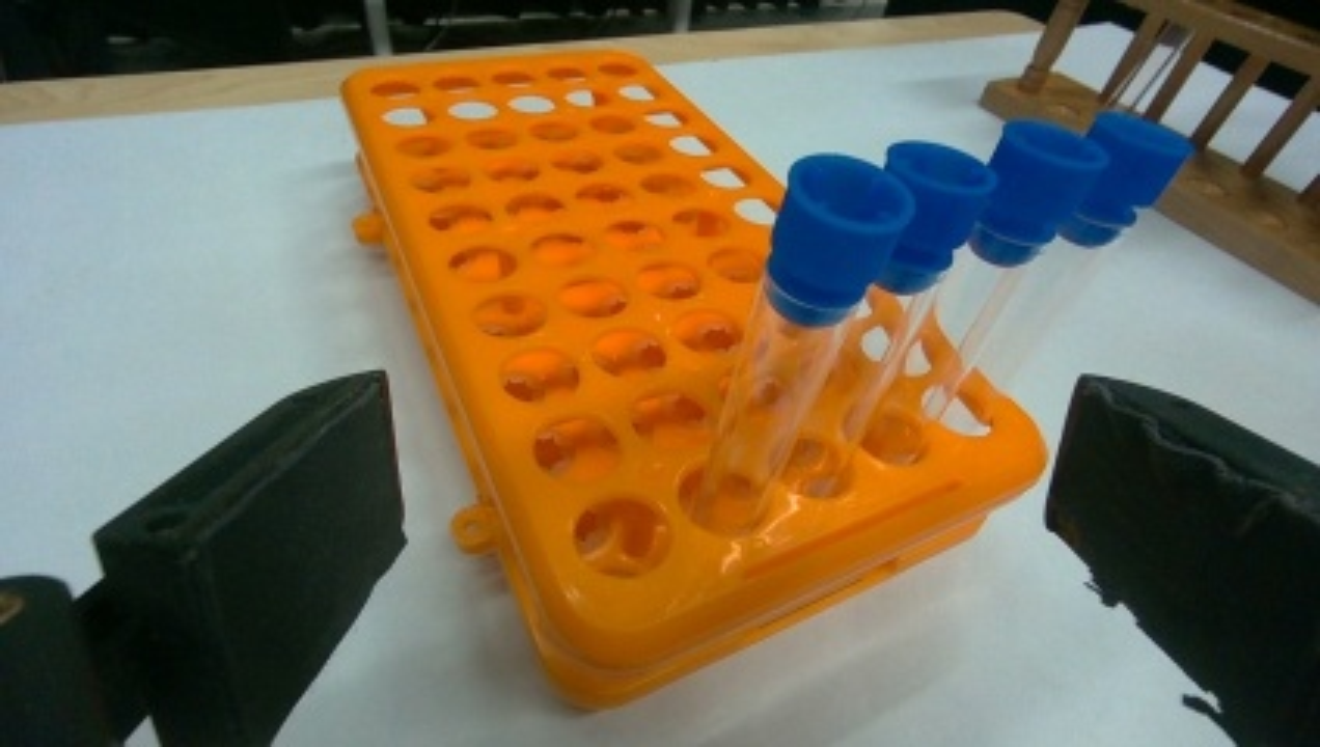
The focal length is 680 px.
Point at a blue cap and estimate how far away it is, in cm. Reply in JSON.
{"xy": [845, 213], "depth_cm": 8.8}
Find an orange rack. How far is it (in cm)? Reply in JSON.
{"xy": [571, 219], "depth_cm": 20.3}
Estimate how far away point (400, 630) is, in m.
0.161
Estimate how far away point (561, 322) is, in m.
0.170
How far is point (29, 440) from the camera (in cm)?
18.5
